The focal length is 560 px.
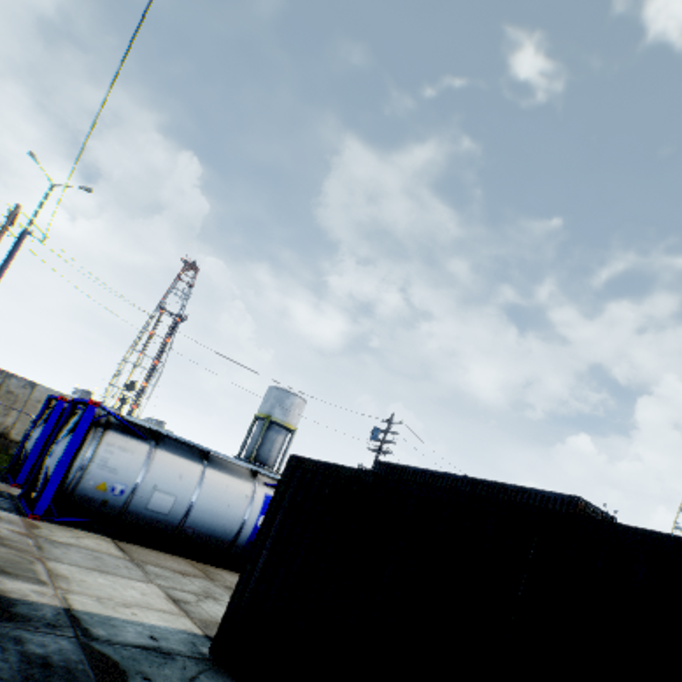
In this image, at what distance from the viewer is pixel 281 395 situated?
55.2 m

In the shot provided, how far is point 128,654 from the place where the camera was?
6.66m

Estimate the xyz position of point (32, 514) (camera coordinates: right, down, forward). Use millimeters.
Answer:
(-6991, 4115, 13406)

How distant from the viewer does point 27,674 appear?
5316mm

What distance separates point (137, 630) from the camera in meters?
7.72

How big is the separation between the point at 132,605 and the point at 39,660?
3.32m

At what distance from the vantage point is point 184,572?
1334 centimetres

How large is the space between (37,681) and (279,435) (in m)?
50.0

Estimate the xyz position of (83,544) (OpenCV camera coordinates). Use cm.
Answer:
(-554, 454, 1253)

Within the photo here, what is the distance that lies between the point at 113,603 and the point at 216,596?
3.52m

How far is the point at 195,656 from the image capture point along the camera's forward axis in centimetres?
739

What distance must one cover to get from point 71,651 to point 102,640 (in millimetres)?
698

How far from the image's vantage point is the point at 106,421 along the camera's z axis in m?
14.8

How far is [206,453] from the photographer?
16.1 meters

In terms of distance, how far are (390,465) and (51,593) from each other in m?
20.4

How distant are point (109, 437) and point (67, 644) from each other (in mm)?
8657

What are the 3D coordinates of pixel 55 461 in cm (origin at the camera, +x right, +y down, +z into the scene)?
(-694, 313, 1448)

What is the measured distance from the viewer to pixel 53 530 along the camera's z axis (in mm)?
12977
